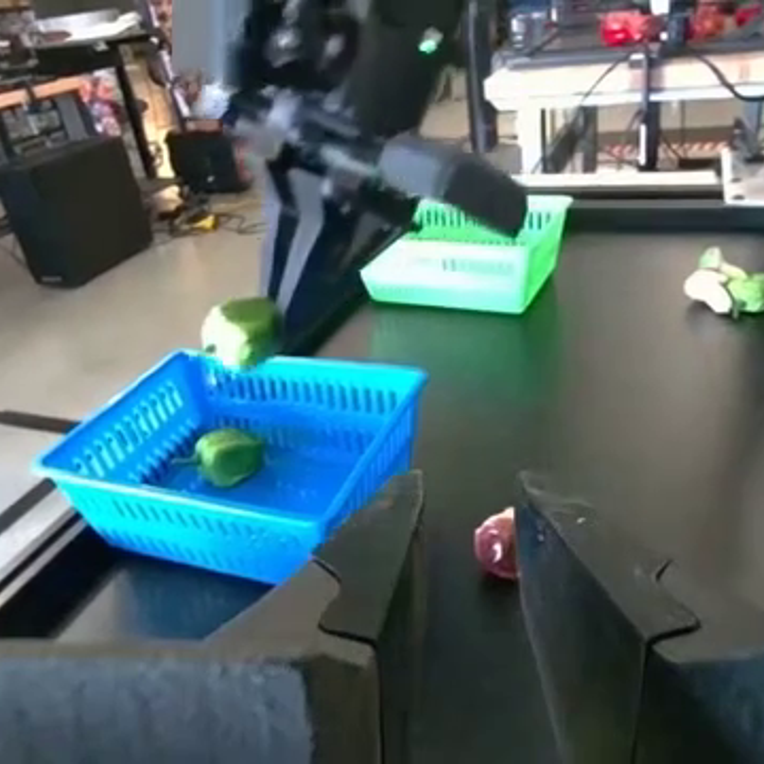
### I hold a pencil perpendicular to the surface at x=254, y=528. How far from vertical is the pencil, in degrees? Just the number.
80

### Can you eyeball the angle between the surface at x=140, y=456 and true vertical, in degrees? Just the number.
13

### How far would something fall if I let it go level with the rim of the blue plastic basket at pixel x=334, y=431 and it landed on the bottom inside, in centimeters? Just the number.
5.1

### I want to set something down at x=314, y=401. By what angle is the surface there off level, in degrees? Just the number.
78

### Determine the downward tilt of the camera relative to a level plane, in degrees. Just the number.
31

